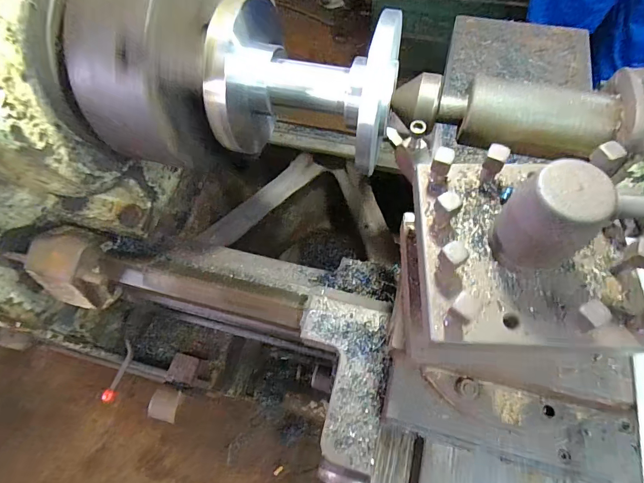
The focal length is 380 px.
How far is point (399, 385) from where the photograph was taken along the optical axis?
39.6cm

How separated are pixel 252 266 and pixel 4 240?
1.192 feet

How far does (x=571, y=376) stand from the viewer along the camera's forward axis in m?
0.33

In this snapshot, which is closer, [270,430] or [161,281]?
[161,281]

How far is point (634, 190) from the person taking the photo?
349 millimetres

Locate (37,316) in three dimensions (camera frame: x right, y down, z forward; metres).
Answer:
(-0.480, 0.126, 0.644)

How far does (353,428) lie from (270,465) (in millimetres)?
961

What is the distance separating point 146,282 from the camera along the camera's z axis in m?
0.56

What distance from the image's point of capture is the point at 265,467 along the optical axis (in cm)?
122.0

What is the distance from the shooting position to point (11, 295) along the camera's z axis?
0.58 metres

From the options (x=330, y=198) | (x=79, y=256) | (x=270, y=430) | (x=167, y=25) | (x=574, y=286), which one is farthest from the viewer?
(x=270, y=430)

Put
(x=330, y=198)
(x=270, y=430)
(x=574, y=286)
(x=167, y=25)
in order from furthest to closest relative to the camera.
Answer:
1. (x=270, y=430)
2. (x=330, y=198)
3. (x=167, y=25)
4. (x=574, y=286)

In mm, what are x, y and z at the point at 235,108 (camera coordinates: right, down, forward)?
(-90, -138, 386)

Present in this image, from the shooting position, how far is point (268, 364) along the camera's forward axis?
4.218 feet

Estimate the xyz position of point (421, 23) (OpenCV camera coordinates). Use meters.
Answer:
(0.449, -0.984, 1.658)

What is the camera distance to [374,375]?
450 mm

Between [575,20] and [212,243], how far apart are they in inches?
54.18

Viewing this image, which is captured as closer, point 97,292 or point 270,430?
point 97,292

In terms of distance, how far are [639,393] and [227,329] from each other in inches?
27.00

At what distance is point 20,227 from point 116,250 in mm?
143

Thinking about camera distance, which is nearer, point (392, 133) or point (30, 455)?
point (392, 133)

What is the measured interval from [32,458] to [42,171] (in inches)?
56.70

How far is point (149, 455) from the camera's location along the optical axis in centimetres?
130.2
